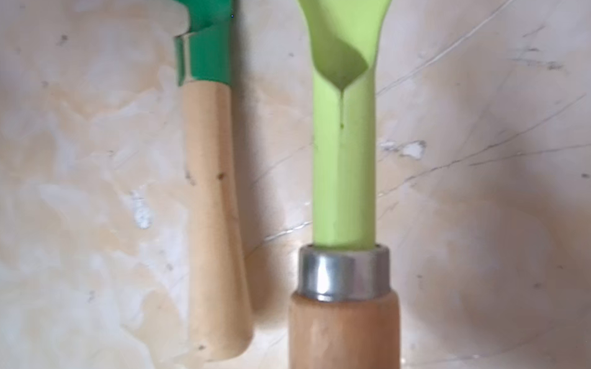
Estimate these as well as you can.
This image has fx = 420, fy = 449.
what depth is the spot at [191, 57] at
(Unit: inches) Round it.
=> The estimated depth of the spot at [191, 57] from the camera is 6in.
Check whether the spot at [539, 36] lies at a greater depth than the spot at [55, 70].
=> nope
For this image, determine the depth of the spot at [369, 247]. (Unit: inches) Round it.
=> From the viewpoint of this photo, the spot at [369, 247] is 3in away.
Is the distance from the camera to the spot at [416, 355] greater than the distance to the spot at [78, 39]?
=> nope
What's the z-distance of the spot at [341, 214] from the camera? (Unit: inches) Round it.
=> Along the camera's viewing axis, the spot at [341, 214] is 3in out.
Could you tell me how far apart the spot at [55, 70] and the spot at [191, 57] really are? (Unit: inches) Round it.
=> The distance from the spot at [55, 70] to the spot at [191, 57] is 4in.
